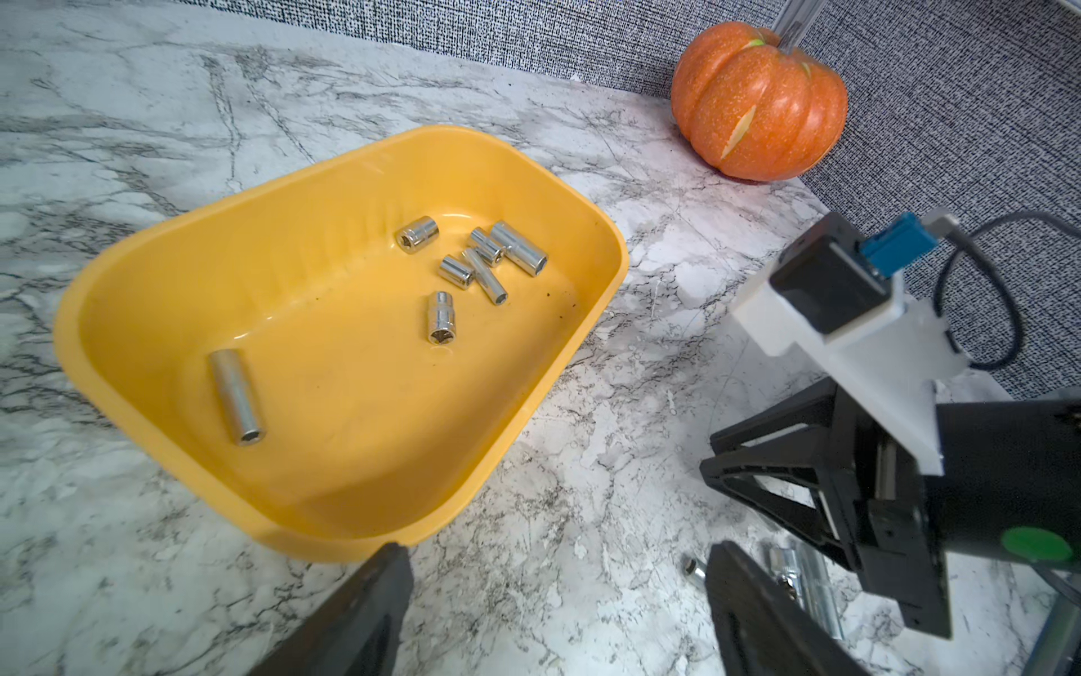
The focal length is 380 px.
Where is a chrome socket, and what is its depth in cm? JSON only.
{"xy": [523, 252], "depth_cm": 27.2}
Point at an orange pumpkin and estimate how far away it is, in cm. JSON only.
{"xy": [760, 104], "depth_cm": 41.4}
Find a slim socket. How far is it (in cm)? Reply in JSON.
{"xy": [234, 388], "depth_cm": 17.0}
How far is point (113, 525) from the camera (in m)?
0.144
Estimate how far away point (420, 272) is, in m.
0.249
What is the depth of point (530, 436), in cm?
21.6
